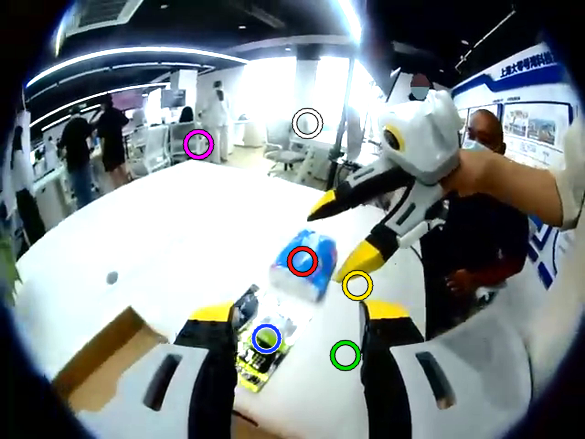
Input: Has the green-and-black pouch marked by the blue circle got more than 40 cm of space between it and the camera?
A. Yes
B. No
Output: B
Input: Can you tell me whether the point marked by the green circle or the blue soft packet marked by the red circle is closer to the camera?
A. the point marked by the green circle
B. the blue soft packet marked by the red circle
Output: A
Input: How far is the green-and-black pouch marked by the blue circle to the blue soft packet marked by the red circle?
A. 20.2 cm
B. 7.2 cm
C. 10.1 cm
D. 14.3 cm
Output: D
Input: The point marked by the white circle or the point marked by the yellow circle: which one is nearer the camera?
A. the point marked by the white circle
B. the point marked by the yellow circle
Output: B
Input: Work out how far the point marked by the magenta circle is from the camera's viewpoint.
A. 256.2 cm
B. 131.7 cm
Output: A
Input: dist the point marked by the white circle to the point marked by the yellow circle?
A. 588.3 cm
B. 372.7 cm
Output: B
